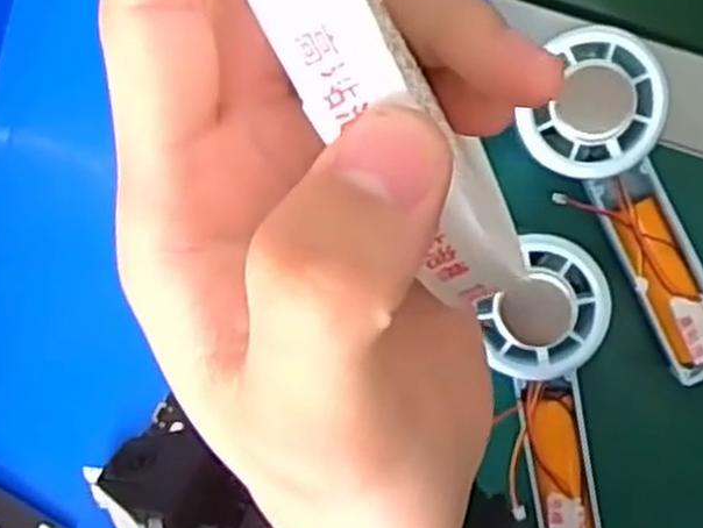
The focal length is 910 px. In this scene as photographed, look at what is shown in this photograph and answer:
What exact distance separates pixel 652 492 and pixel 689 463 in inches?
0.81

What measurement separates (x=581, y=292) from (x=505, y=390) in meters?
0.05

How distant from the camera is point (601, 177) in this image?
36.1 centimetres

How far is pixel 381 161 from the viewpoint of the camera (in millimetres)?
133

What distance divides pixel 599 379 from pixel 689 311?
0.155ft

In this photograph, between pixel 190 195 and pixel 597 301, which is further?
pixel 597 301

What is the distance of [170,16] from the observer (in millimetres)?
158

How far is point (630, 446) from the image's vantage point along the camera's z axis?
1.304ft

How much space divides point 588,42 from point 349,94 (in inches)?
9.71

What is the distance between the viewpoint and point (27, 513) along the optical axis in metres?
0.43

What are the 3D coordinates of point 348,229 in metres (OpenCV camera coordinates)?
(0.000, -0.005, 0.126)

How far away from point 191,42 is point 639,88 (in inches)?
9.40

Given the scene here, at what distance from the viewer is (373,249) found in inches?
4.98

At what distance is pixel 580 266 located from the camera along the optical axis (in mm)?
357

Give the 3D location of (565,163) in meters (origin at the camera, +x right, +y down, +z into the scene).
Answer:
(0.084, -0.040, 0.360)

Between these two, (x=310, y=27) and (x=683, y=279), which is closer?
(x=310, y=27)

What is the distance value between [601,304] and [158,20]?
24.8cm

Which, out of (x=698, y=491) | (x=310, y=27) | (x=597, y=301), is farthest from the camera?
(x=698, y=491)

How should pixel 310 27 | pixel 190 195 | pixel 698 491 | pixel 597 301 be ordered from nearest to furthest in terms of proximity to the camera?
pixel 310 27, pixel 190 195, pixel 597 301, pixel 698 491

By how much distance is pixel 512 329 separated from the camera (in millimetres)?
360

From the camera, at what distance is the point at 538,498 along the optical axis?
0.39 meters

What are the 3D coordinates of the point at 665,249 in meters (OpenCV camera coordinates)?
(0.132, -0.006, 0.385)

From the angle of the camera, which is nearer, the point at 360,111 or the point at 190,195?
the point at 360,111
